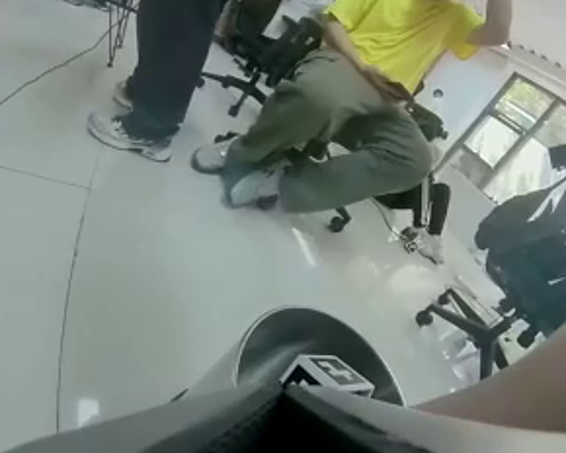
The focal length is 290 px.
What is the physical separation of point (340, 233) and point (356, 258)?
5.76 inches

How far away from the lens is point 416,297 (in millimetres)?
1298

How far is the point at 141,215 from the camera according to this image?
717mm

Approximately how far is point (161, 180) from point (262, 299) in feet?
1.558

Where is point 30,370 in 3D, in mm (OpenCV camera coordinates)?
(-383, 216, 341)

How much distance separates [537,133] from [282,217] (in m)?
5.300

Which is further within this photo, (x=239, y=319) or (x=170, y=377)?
(x=239, y=319)

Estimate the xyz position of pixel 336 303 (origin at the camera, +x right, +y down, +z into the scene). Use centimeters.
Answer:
(17.0, 24.5, 91.5)

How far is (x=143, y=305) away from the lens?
54.4 centimetres

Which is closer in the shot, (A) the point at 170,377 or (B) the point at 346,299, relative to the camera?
(A) the point at 170,377

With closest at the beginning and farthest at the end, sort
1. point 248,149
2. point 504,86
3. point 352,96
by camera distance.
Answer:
point 352,96, point 248,149, point 504,86

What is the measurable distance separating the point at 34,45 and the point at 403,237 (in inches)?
89.40

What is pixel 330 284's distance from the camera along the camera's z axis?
977 mm

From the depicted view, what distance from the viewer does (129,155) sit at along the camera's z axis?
864 millimetres

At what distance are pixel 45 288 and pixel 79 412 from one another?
0.232 metres

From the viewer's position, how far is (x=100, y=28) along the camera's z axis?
168.1 centimetres

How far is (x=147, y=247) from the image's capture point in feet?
2.161

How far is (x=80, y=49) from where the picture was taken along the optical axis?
4.135 feet

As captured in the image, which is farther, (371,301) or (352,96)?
(371,301)

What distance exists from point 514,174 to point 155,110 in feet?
17.808

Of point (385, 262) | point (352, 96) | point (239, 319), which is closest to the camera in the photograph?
point (239, 319)

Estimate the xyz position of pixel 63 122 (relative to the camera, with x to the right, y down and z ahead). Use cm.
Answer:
(-69.9, -33.6, 79.3)

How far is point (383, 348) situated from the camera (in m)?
0.877
